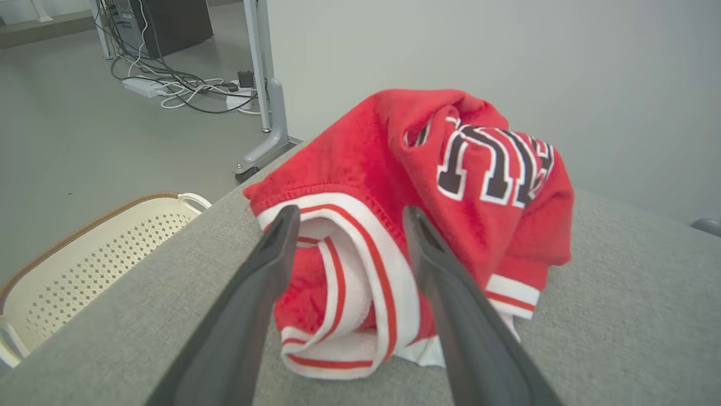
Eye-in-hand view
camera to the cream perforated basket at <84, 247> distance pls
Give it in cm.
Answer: 45.2 centimeters
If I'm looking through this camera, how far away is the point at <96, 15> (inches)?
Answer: 47.7 inches
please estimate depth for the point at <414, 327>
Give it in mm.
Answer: 110 millimeters
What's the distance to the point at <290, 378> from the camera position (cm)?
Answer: 13.4 centimeters
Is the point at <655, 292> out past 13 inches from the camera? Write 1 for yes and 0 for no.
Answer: 0
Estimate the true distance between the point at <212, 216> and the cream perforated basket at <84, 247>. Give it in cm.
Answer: 42.6 centimeters
